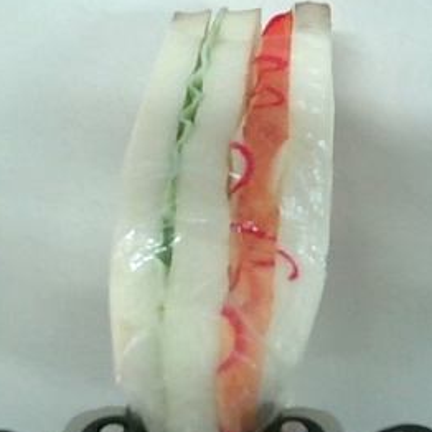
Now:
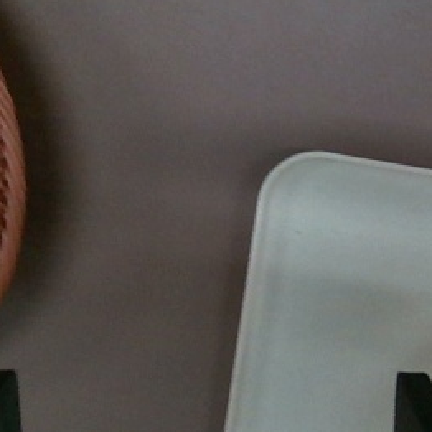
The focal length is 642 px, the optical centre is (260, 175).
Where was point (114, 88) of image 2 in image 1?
out of view
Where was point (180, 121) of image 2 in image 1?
out of view
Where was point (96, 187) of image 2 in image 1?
out of view
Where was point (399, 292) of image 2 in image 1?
[57, 91]
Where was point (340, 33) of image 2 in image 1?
out of view
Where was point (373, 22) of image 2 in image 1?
out of view
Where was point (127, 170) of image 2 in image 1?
out of view
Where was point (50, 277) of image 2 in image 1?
out of view
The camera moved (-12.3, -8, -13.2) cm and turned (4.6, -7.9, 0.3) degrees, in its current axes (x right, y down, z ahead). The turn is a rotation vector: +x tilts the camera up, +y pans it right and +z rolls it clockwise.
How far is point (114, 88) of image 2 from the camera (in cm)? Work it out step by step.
Same point in image 1: out of view, so can't triangulate
Depth: about 37.4 cm
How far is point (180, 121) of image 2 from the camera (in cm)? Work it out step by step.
Same point in image 1: out of view, so can't triangulate
Depth: about 37.3 cm
